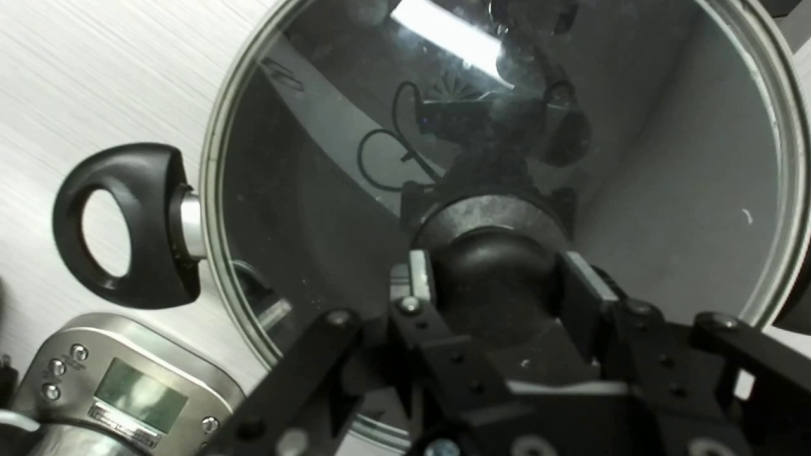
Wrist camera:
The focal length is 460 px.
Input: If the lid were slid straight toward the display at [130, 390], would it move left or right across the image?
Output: left
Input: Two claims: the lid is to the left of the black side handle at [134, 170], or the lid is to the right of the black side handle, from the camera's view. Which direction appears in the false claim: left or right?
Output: left
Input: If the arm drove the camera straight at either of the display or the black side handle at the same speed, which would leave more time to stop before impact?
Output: the display
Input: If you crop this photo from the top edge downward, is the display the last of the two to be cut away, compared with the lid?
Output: yes
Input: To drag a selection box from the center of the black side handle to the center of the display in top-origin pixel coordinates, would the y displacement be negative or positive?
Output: positive
